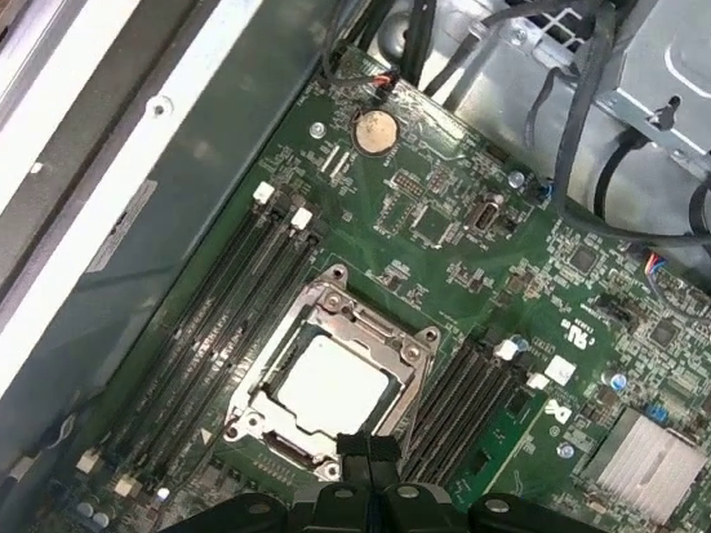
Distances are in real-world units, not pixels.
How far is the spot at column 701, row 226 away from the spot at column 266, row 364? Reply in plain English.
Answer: Approximately 0.225m.
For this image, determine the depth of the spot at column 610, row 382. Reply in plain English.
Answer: About 0.264m.
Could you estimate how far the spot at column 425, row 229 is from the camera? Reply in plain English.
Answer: Depth: 0.256m.
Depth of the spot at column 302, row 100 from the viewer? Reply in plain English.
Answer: 0.247m, roughly.
